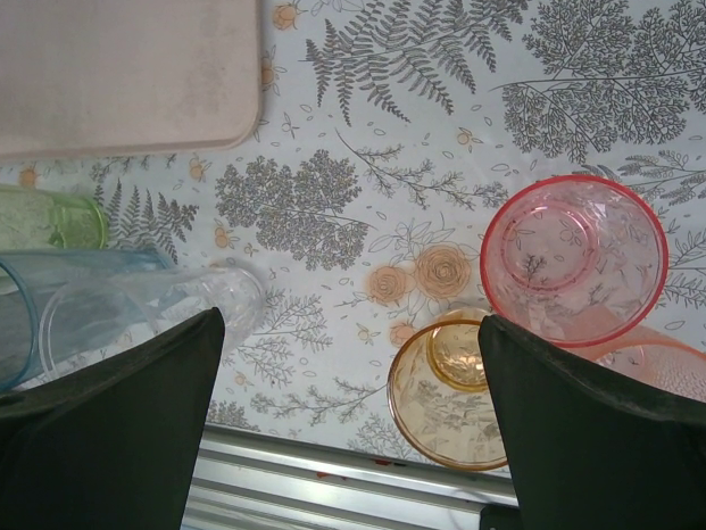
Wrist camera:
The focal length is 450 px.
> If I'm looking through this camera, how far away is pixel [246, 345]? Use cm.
37.3
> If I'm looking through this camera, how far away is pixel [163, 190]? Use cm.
37.6
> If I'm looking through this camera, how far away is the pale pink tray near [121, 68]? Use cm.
37.0
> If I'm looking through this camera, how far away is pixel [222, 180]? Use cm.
36.0
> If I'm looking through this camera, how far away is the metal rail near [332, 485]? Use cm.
36.8
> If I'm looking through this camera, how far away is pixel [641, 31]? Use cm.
26.8
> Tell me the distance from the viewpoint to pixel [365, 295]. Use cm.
33.8
